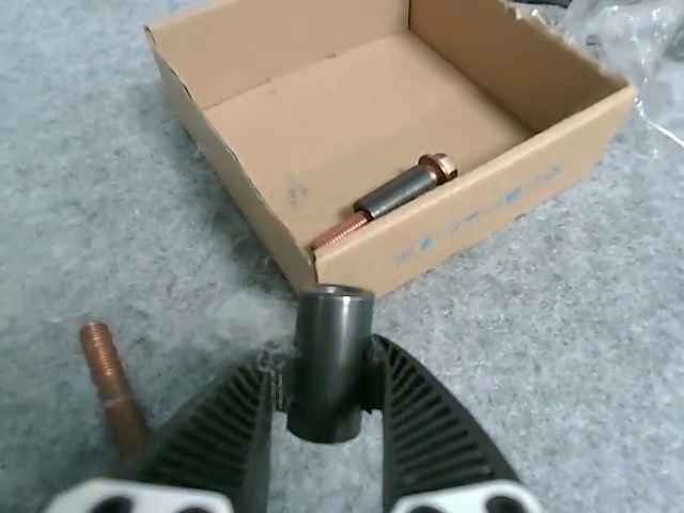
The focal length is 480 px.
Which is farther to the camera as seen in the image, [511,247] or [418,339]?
[511,247]

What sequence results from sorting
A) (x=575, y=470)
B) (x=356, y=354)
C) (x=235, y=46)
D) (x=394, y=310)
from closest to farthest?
(x=356, y=354) < (x=575, y=470) < (x=394, y=310) < (x=235, y=46)

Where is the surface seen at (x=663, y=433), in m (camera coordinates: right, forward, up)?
(0.109, 0.170, -0.062)

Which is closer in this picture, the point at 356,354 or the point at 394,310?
the point at 356,354

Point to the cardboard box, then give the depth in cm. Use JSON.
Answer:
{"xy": [483, 208], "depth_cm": 18.9}

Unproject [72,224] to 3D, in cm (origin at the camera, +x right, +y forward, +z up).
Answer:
(-12.8, 22.0, 1.4)

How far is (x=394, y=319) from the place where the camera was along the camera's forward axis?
0.192m

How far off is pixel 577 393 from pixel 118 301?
182 millimetres

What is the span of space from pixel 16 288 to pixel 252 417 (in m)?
0.161

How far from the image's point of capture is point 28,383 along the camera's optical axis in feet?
0.587

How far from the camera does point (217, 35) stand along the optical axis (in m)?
0.232

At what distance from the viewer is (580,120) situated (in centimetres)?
18.5

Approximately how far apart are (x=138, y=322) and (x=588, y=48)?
26.2 cm

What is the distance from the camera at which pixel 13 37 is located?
299 millimetres

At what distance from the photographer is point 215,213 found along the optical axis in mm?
223

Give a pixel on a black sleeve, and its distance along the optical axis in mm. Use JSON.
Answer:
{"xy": [328, 358], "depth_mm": 122}

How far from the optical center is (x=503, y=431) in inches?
6.70

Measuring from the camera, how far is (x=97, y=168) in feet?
0.783

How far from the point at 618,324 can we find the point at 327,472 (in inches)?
4.95
